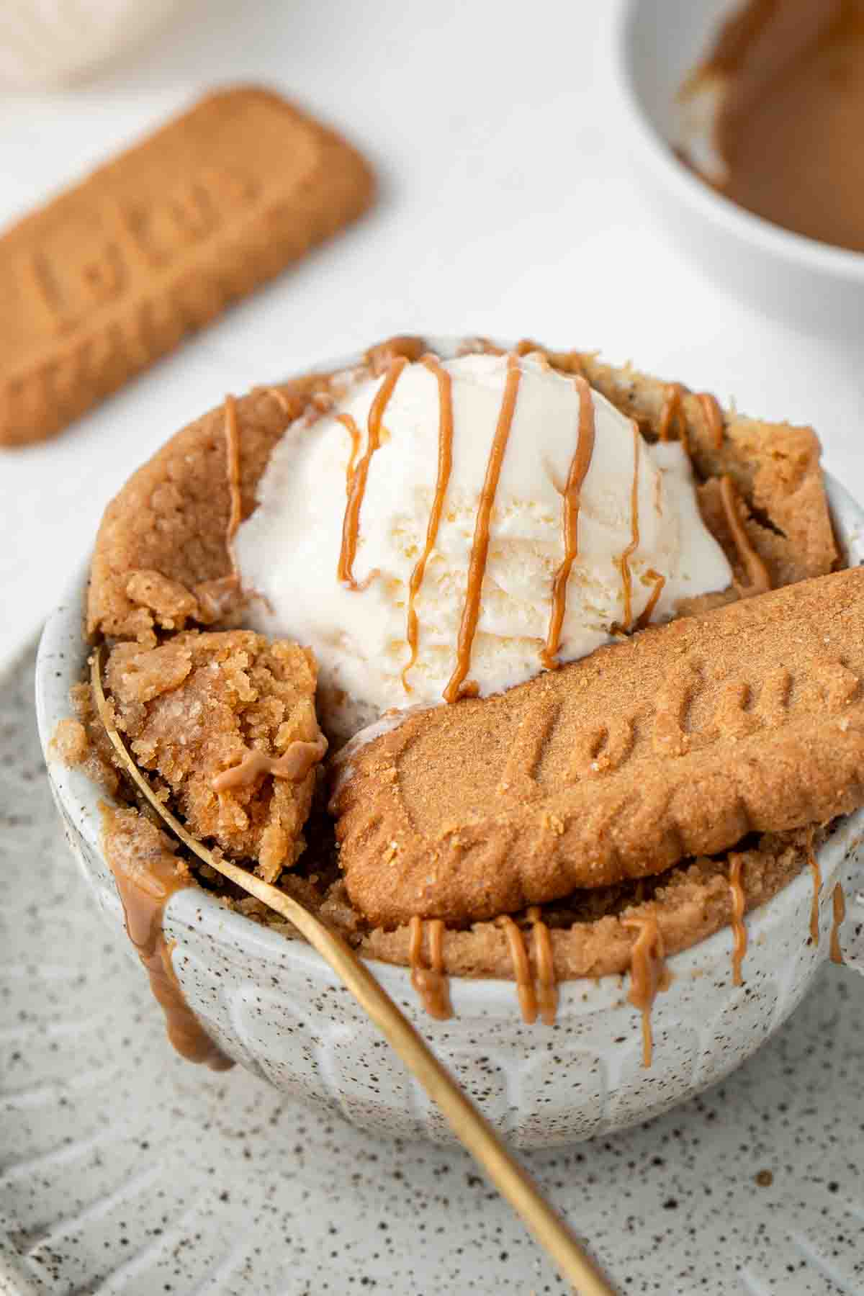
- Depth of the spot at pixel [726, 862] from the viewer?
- 224 millimetres
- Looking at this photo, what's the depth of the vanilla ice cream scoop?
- 246 millimetres
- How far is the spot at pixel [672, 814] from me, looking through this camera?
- 220 millimetres
